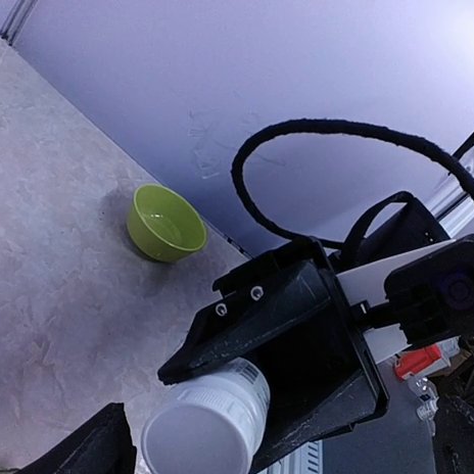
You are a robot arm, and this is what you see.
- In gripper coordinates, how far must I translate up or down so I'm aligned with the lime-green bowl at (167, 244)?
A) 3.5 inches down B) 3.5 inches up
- A
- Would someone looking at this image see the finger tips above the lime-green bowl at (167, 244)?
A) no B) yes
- A
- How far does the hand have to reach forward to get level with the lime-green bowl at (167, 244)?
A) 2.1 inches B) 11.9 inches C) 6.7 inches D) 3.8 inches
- B
